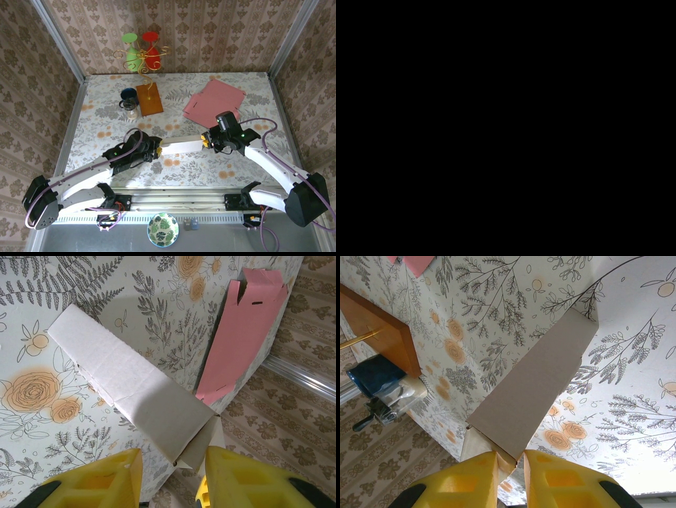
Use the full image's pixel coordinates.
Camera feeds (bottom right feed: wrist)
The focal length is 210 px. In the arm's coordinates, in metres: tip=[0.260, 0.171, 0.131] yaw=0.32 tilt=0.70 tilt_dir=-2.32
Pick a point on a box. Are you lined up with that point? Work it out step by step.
Box: pixel (534, 387)
Going straight down, the gripper lands at: (512, 460)
Error right in the picture ~ -0.010 m (as if seen from straight overhead; perspective puts the point's pixel right of the landing spot)
Error up in the picture ~ 0.011 m
Picture right, in the arm's axes = (cos(yaw), sin(yaw)) = (cos(0.32), sin(0.32)) = (0.949, 0.315)
Picture up, in the arm's axes = (-sin(yaw), cos(yaw)) = (-0.315, 0.949)
Move = error right * picture right + error up * picture up = -0.010 * (0.949, 0.315) + 0.011 * (-0.315, 0.949) = (-0.013, 0.007) m
New position = tip + move = (0.260, 0.171) + (-0.013, 0.007) = (0.247, 0.178) m
Distance to move = sqrt((-0.013)**2 + 0.007**2) = 0.015 m
Lined up (within 0.02 m)? 0.015 < 0.02, so yes
